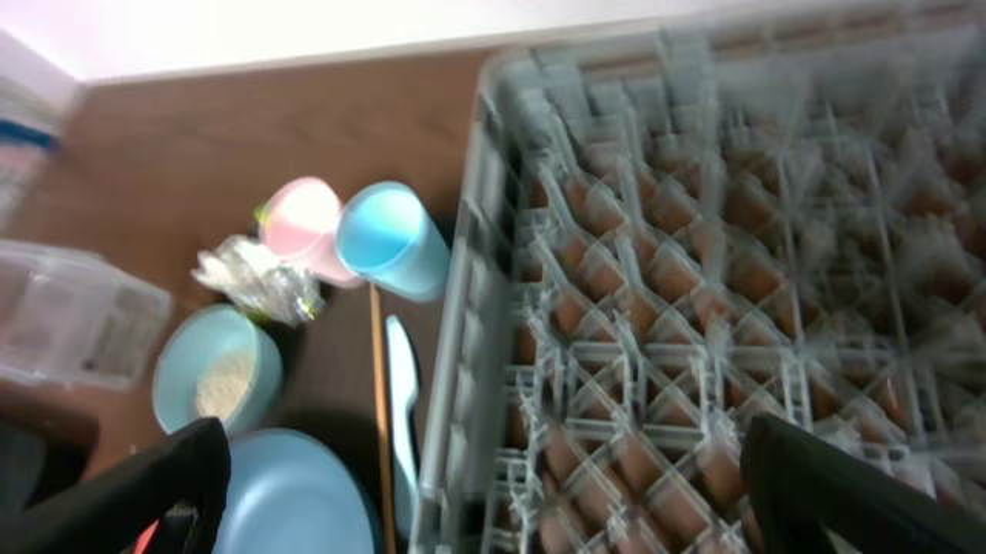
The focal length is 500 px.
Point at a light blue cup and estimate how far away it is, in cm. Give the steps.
Pixel: (412, 268)
Endpoints: (377, 283), (419, 200)
Size in pixels = √((419 − 377)² + (283 − 200)²) = 93 px
Actual size ≈ 7.2 cm
Depth = focal length × actual size ÷ size in pixels = 500 × 7.2 ÷ 93 = 38.7 cm
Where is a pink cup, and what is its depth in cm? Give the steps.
Pixel: (302, 210)
Endpoints: (291, 182), (313, 273)
Size in pixels = √((313 − 291)² + (273 − 182)²) = 94 px
Actual size ≈ 8.3 cm
Depth = focal length × actual size ÷ size in pixels = 500 × 8.3 ÷ 94 = 44.1 cm
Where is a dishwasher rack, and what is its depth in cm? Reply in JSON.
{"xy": [720, 245], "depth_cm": 36.6}
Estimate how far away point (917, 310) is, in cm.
30.7
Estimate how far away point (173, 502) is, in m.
0.071
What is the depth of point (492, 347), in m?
0.369
